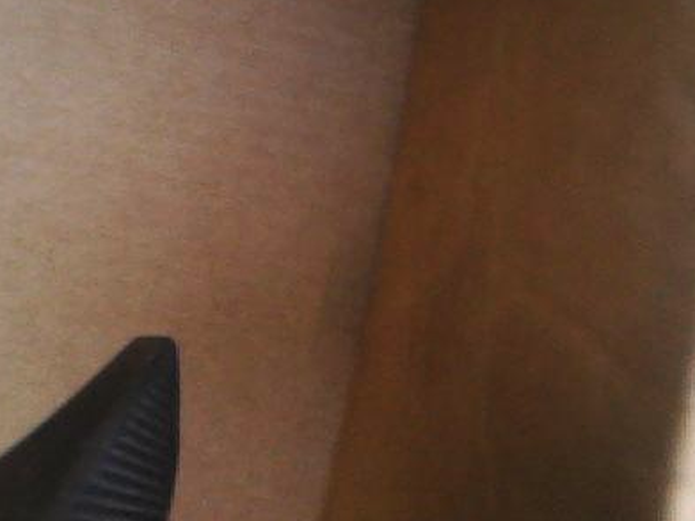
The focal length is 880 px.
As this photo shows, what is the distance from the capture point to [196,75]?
0.151 m

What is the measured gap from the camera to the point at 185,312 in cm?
16.0

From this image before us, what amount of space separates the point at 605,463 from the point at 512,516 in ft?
0.059

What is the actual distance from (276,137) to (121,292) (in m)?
0.040

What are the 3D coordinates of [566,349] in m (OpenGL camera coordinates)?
(0.020, -0.008, -0.084)

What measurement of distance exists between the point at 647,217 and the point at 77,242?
0.111 m

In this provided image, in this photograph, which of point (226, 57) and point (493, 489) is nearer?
point (493, 489)

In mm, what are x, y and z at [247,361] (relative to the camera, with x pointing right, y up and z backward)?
(-18, -18, -162)

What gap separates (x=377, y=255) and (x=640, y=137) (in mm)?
85

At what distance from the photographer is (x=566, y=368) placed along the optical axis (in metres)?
0.084

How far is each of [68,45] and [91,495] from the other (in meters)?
0.091

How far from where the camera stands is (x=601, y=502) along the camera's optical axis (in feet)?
0.248

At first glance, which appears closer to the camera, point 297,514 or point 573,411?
point 573,411

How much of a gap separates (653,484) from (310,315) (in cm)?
9.6

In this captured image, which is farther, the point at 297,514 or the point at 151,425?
the point at 297,514

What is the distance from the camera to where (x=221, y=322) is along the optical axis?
16.0 centimetres

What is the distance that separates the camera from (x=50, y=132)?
15.3cm

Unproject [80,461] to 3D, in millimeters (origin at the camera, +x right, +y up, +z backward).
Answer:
(-26, -19, -88)

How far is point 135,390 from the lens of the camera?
10.2 centimetres

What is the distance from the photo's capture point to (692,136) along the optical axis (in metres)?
0.069

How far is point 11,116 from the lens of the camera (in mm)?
152
